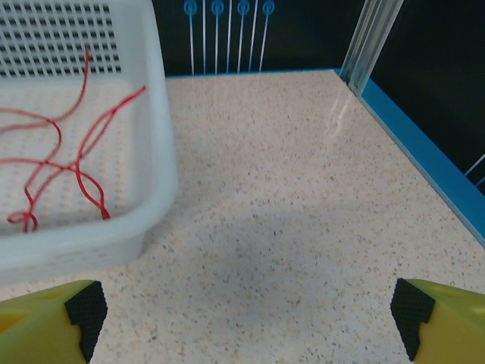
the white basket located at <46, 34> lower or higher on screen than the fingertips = higher
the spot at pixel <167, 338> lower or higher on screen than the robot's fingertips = lower
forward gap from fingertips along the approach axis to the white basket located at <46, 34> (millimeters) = 326
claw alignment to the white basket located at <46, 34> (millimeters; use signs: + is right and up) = [-239, 78]
